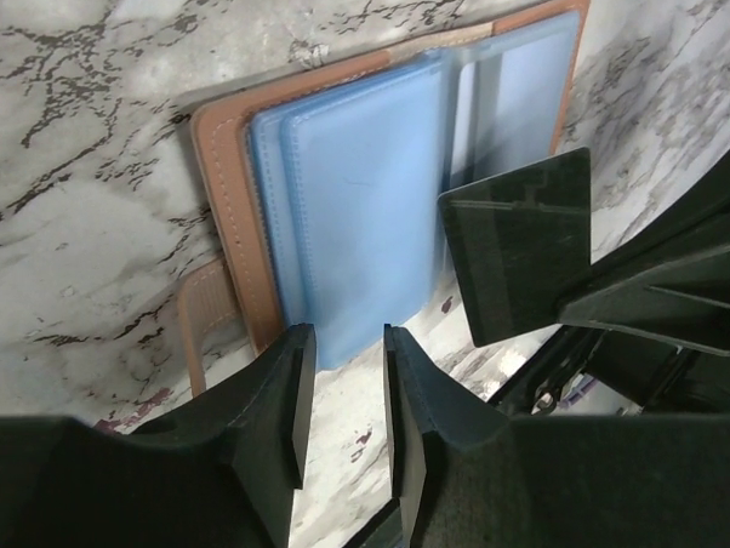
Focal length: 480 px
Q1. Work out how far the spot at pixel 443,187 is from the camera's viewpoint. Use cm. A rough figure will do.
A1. 16

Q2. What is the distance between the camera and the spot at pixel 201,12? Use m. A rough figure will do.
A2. 0.10

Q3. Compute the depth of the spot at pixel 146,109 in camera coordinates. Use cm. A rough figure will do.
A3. 10

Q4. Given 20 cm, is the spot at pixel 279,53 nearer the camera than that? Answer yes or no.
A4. yes

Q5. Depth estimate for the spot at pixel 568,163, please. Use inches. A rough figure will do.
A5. 6

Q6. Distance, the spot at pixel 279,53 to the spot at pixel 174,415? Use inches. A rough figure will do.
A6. 3

